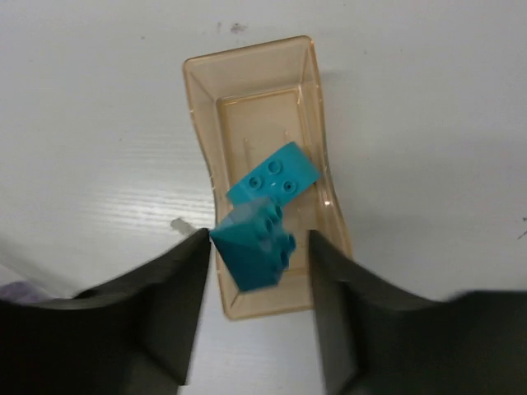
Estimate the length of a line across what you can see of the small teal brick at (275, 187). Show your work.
True span ≈ 3.1 cm
Edges: (258, 165), (287, 202)
Apparent span = √((287 - 258)² + (202 - 165)²) = 47 px
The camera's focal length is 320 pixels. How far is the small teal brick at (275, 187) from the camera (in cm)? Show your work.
Distance = focal length × true span / apparent span = 320 × 3.1 / 47 = 21.1 cm
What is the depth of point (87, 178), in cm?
26.2
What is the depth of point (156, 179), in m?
0.259
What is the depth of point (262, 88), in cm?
24.5
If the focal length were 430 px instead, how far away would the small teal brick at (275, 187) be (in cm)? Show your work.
Distance = focal length × true span / apparent span = 430 × 3.1 / 47 = 28.4 cm
